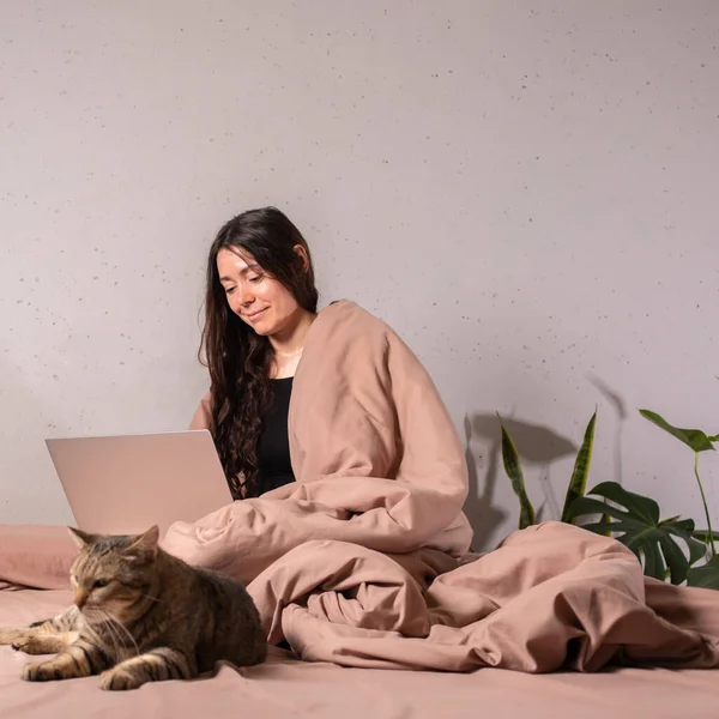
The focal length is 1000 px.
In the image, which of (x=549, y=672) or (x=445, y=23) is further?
(x=445, y=23)

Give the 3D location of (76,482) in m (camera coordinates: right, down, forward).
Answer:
(-0.53, 0.23, 1.87)

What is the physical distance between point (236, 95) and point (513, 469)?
1.45m

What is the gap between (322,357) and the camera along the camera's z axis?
7.82 ft

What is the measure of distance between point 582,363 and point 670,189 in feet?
2.08

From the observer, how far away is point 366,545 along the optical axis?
191cm

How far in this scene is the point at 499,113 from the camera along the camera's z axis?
10.5ft

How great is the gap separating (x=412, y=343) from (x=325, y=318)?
2.46ft

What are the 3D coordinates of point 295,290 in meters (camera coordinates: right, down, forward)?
(-0.17, -0.18, 2.60)

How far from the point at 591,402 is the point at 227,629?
1.95 metres

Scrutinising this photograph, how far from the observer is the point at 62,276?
3.09 meters

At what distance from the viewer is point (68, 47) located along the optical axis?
3.11m

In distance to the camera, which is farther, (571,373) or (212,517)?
(571,373)

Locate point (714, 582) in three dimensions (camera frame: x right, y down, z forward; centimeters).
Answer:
(82, 52, 230)

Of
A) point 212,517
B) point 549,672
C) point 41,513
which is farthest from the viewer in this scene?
point 41,513

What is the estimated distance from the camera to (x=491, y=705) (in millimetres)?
1265

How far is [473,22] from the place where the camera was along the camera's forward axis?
3.20 metres

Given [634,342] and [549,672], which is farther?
[634,342]

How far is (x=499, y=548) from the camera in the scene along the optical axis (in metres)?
1.93

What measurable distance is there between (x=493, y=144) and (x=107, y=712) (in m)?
2.41

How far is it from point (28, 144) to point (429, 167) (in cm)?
125

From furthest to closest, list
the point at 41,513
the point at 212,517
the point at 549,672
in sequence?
the point at 41,513, the point at 212,517, the point at 549,672

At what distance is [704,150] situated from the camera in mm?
3238
